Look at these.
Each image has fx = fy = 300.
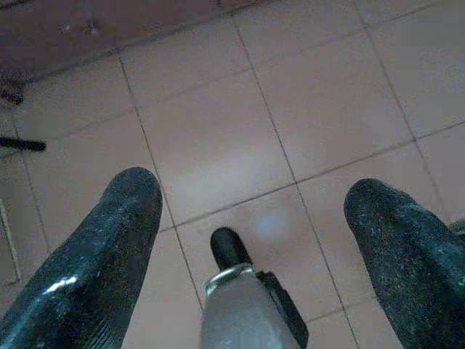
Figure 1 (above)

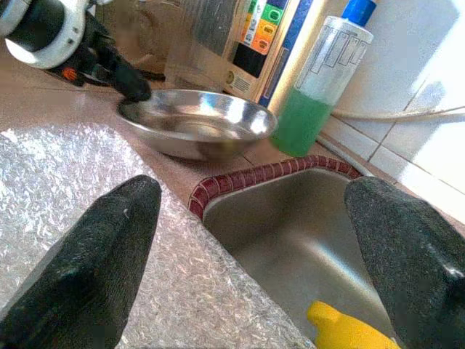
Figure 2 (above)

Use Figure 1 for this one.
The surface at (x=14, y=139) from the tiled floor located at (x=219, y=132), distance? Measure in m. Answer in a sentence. A straight line from the surface at (x=14, y=139) to the tiled floor located at (x=219, y=132) would be 0.449 metres long.
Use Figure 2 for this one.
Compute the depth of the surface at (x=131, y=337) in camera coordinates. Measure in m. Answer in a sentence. Looking through the camera, the surface at (x=131, y=337) is about 0.116 metres away.
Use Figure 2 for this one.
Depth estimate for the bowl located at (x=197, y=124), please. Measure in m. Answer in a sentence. The range from the camera to the bowl located at (x=197, y=124) is 0.365 metres.
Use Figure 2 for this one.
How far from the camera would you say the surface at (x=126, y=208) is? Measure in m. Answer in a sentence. Measured from the camera, the surface at (x=126, y=208) is 0.072 metres away.
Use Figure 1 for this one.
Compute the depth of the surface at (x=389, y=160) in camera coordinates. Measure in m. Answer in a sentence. The surface at (x=389, y=160) lies at roughly 0.665 metres from the camera.
